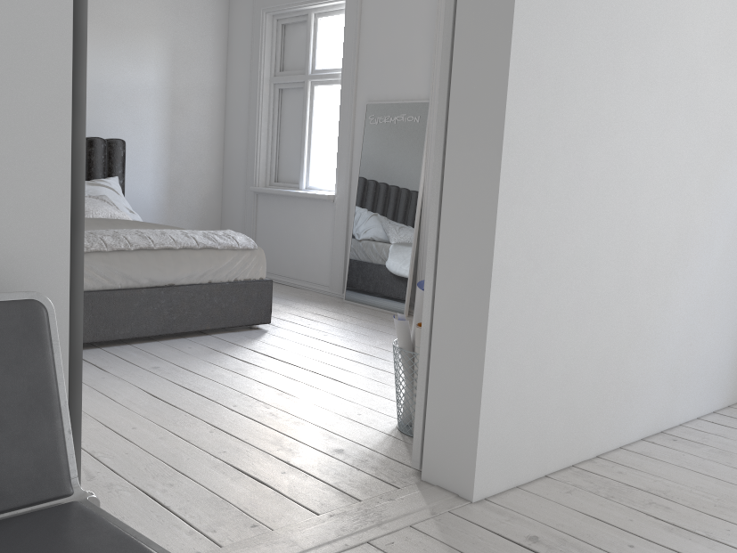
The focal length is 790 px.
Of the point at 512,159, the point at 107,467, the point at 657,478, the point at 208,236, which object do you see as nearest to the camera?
the point at 512,159

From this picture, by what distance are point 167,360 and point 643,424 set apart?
2325 mm

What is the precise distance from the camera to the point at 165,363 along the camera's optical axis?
4.00m

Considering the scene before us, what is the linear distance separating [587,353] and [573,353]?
0.32ft

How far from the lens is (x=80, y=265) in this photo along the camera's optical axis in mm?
1558

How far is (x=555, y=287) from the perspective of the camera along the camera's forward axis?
2713mm

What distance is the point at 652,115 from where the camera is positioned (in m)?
3.00

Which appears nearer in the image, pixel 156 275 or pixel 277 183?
pixel 156 275

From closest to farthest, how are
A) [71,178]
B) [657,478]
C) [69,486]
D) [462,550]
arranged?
[69,486]
[71,178]
[462,550]
[657,478]

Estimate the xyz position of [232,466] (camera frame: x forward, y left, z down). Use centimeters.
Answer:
(272, 47, 66)

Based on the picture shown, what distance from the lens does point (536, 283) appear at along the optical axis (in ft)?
8.62

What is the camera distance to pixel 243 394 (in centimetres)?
357

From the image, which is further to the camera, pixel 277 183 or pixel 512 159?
pixel 277 183

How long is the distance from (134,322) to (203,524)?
2261 mm

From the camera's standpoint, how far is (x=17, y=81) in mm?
1405

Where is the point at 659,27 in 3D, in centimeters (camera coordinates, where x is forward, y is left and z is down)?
(294, -107, -92)

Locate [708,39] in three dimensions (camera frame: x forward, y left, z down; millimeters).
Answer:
(3225, -1368, -956)

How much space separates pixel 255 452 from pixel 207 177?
498 centimetres

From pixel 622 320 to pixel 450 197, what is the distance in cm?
97

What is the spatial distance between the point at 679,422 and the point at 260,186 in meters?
4.55

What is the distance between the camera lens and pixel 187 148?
7.25 metres

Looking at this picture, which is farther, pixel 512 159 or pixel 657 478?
pixel 657 478

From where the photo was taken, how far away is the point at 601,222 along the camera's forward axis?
2.86 m
